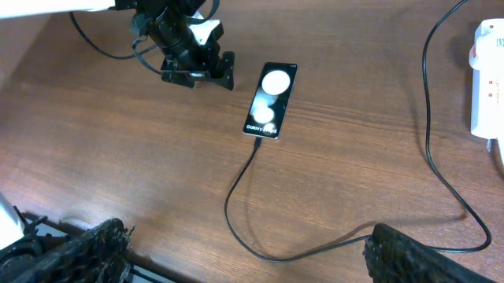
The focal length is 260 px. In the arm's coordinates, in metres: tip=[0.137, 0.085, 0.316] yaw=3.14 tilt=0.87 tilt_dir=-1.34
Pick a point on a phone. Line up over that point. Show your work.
Phone: at (276, 86)
Going straight down, the gripper lands at: (307, 247)
Gap right in the image ≈ -0.036 m
Gap up in the image ≈ 0.296 m
Image right, in the arm's axes = (cos(yaw), sin(yaw)) = (cos(3.14), sin(3.14)) = (-1.000, 0.002)
Image up, in the arm's axes = (-sin(yaw), cos(yaw)) = (-0.002, -1.000)
Move = gap right · image right + gap up · image up = -0.036 · (-1.000, 0.002) + 0.296 · (-0.002, -1.000) = (0.035, -0.296) m
Goal = tip + move = (0.137, 0.085) + (0.035, -0.296) = (0.172, -0.211) m
Length of the move = √(0.035² + (-0.296)²) = 0.298 m
Already lined up (within 0.02 m)? 0.298 ≥ 0.02, so no
